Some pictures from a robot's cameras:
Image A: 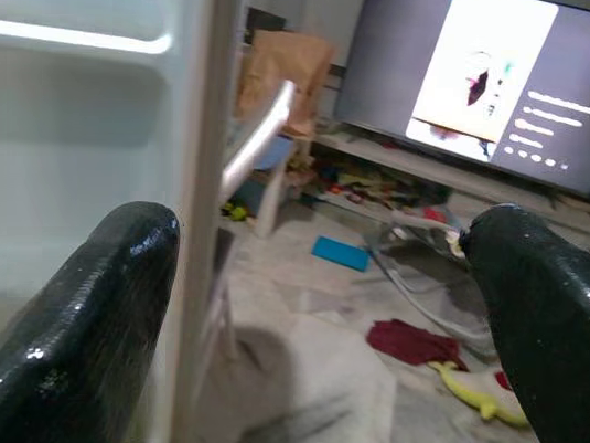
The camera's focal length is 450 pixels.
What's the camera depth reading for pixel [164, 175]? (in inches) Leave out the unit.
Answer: 13.9
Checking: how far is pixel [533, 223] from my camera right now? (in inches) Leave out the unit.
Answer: 3.4
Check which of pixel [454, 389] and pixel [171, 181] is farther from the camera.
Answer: pixel [454, 389]
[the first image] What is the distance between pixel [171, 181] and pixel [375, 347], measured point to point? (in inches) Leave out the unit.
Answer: 39.9
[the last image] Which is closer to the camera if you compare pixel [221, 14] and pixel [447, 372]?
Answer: pixel [221, 14]
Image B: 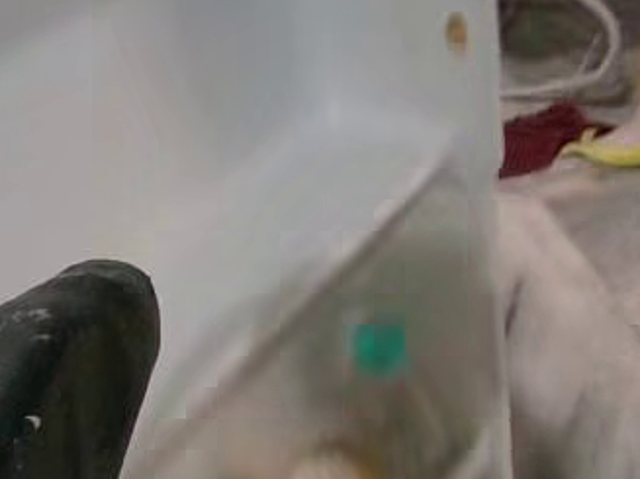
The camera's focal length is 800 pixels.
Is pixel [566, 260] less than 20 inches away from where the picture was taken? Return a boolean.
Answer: False
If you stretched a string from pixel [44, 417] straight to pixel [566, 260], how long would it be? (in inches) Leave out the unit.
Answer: 43.7
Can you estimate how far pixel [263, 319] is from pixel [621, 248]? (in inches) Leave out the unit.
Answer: 36.1
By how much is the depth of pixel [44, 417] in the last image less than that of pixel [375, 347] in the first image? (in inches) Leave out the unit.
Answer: 46.0
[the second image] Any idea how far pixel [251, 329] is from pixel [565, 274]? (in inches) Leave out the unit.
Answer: 34.2
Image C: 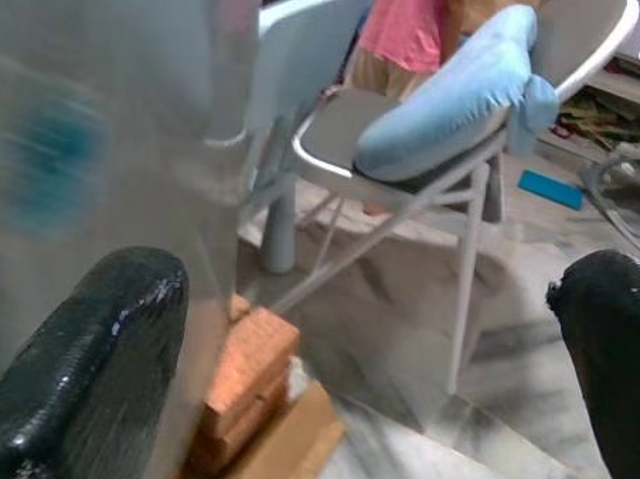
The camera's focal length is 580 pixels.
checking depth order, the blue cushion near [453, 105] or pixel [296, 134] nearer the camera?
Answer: blue cushion near [453, 105]
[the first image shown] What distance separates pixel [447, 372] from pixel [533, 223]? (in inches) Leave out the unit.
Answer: 47.9
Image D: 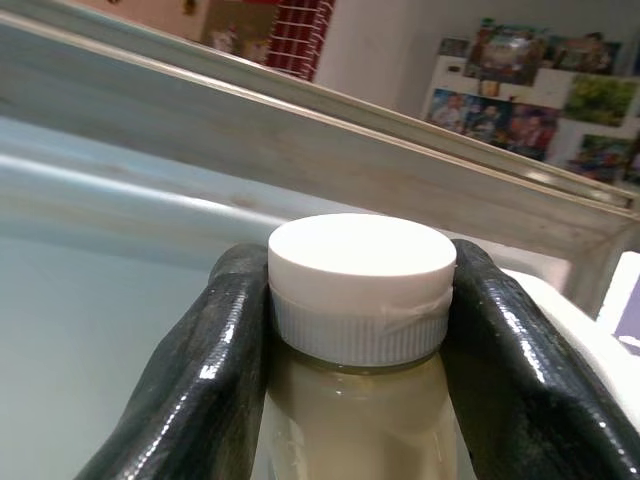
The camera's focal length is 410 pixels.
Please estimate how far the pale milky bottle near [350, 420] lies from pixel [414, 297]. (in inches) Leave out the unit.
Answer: 1.0
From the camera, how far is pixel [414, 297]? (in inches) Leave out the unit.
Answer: 2.6
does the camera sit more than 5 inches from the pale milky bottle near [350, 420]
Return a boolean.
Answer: False
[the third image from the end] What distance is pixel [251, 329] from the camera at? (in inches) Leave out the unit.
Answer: 12.0
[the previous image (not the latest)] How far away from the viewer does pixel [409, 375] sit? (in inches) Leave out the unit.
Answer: 43.9
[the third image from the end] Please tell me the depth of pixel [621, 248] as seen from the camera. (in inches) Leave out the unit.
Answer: 43.7
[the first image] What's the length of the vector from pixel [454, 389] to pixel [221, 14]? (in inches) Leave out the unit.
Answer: 43.9
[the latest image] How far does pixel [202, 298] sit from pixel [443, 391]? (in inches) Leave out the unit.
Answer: 2.0
